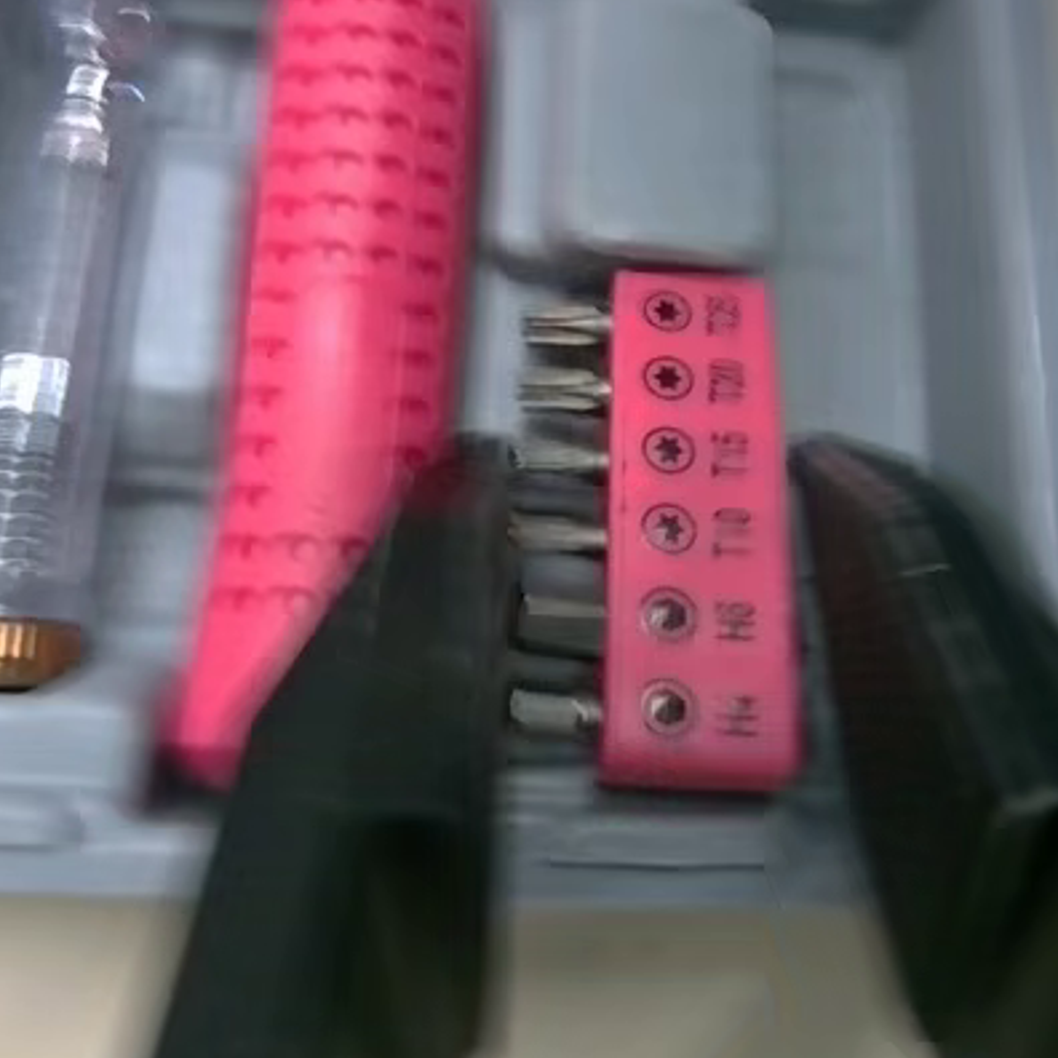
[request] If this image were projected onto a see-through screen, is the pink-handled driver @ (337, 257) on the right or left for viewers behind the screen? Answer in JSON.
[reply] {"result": "right"}
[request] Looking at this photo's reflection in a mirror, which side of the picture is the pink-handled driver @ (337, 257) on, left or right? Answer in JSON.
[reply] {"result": "right"}
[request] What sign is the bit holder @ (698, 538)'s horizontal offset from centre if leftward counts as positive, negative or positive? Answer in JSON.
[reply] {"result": "negative"}
